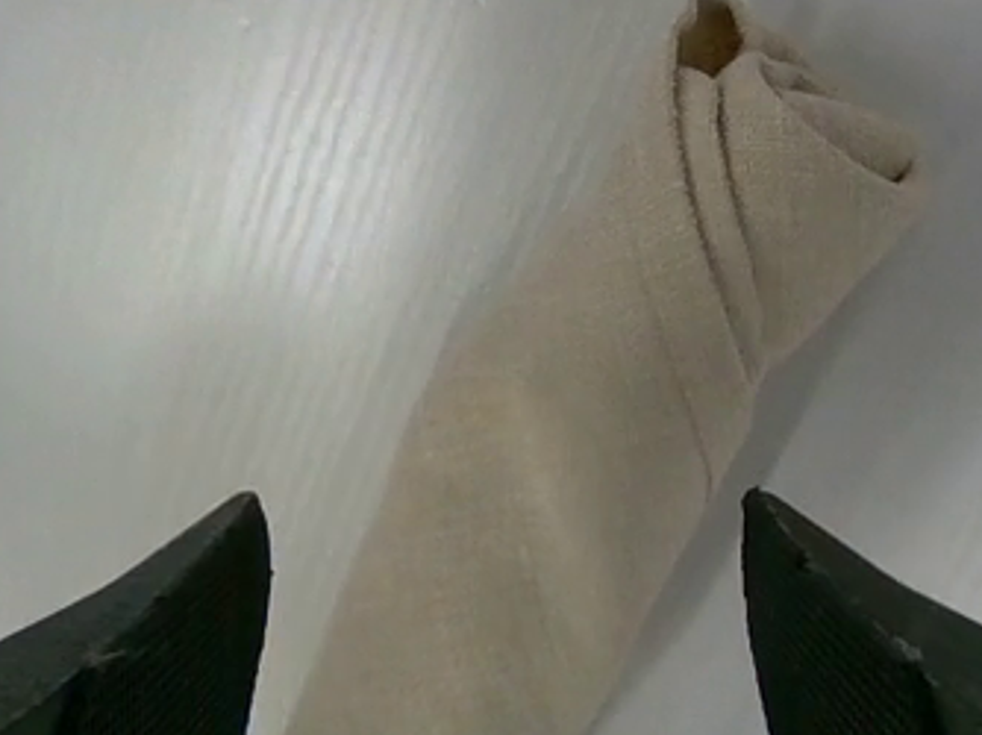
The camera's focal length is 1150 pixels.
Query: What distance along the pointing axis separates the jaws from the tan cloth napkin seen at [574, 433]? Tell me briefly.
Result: Estimated 3.4 cm.
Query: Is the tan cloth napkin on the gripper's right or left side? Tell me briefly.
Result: Right for the tan cloth napkin.
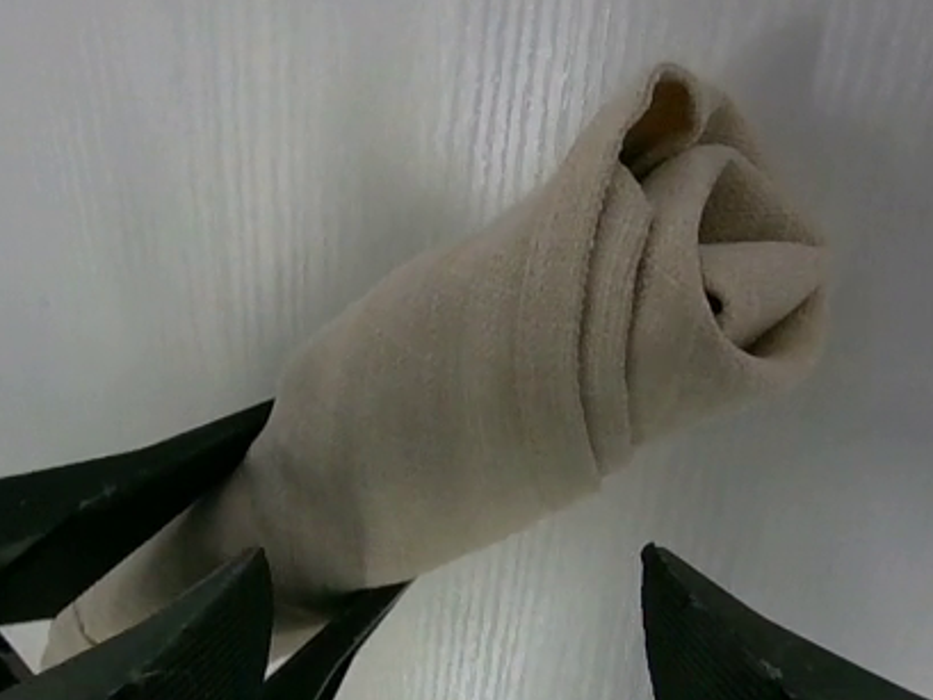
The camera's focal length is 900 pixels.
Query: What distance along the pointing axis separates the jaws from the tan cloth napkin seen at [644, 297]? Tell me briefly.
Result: Estimated 1.1 cm.
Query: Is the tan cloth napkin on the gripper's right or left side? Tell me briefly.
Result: Right for the tan cloth napkin.
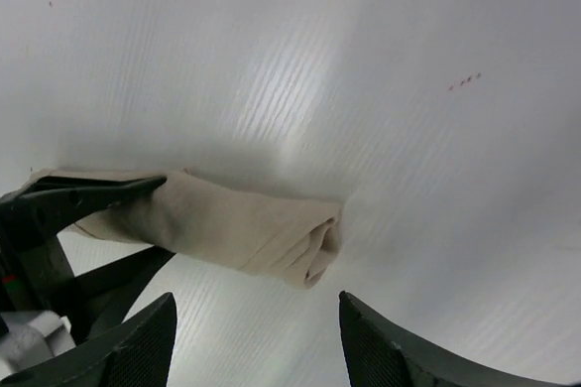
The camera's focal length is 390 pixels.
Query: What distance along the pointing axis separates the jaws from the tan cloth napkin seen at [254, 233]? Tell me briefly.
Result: Estimated 7.5 cm.
